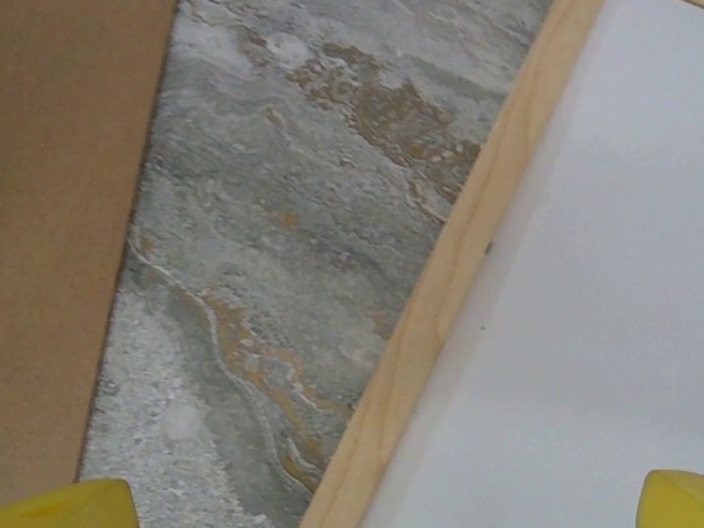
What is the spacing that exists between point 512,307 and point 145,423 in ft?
0.41

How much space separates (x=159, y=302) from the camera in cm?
19.3

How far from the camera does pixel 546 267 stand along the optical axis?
188 mm

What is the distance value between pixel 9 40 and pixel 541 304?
0.706 feet

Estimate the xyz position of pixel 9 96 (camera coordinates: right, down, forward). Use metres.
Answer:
(-0.124, -0.061, 0.215)

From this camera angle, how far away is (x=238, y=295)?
192 mm

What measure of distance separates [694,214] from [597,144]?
0.133 feet

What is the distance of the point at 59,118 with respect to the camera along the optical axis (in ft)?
0.69

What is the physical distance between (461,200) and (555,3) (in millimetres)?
80

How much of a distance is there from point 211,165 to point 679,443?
7.09 inches

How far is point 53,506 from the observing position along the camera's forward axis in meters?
0.08

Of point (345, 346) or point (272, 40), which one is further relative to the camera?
point (272, 40)

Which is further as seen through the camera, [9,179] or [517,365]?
[9,179]

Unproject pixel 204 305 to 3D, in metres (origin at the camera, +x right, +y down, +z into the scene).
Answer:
(-0.049, 0.014, 0.192)

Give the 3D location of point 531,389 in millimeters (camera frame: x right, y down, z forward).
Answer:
(58, 40, 179)

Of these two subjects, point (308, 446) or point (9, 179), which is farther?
point (9, 179)

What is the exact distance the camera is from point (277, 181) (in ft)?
0.66

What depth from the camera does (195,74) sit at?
0.21 m

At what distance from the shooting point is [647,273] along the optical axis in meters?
0.18

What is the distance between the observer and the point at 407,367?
17.1 cm

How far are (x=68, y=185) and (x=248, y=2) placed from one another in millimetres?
94
